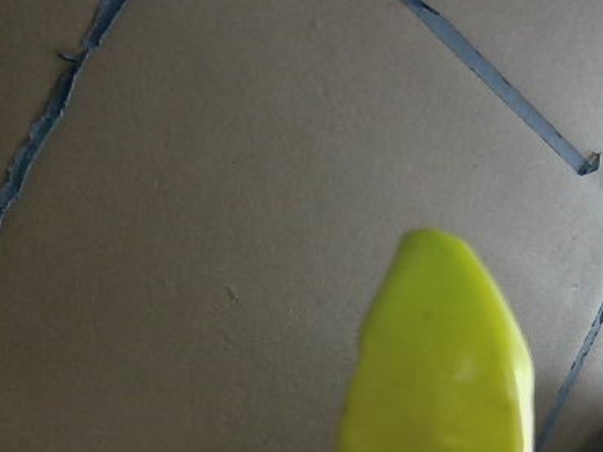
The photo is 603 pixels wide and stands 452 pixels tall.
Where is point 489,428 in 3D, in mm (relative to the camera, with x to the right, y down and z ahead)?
(29, 31, 114)

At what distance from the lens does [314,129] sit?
35.3 centimetres

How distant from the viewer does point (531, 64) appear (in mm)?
424

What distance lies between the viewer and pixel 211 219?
334mm

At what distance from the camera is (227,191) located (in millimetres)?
335

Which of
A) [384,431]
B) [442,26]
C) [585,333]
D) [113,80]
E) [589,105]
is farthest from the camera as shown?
[585,333]

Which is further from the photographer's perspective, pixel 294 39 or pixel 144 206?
pixel 294 39

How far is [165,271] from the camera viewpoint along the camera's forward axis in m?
0.327

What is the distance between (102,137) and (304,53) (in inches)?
3.86

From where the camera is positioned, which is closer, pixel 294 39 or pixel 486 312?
pixel 486 312

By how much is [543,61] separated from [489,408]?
1.165ft

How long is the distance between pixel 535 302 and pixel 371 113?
189mm

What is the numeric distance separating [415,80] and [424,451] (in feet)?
0.955

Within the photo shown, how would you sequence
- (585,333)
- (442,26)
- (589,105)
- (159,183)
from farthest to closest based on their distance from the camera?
(585,333) > (589,105) > (442,26) > (159,183)

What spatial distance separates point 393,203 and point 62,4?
0.184 m

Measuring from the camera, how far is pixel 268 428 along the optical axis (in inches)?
14.89

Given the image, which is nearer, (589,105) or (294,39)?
(294,39)

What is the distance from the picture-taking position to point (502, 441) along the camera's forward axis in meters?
0.113

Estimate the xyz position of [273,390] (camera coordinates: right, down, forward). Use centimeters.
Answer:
(-1.4, 8.2, 37.5)

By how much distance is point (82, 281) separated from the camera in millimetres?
308

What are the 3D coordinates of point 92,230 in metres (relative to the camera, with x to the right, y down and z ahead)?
(-0.082, 0.002, 0.305)

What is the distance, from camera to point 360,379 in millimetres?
122

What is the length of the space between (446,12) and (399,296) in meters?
0.285
